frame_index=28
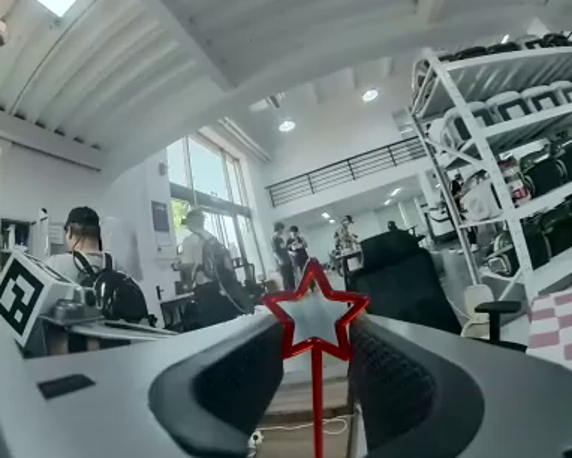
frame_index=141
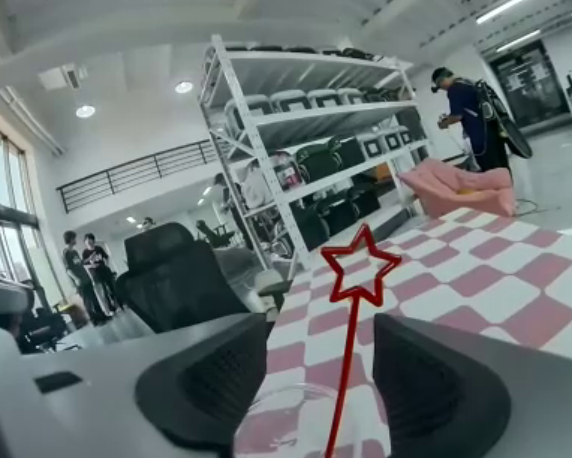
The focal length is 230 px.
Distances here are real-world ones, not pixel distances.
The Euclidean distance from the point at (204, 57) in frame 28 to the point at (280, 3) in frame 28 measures 73 cm.
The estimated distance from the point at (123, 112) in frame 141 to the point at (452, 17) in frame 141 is 792 cm.
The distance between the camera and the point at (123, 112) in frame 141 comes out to 515 cm.
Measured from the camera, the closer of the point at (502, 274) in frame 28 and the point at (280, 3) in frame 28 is the point at (502, 274) in frame 28.
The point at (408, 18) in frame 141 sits 217 cm from the camera.
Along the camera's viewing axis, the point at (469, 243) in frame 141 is 40 cm out.
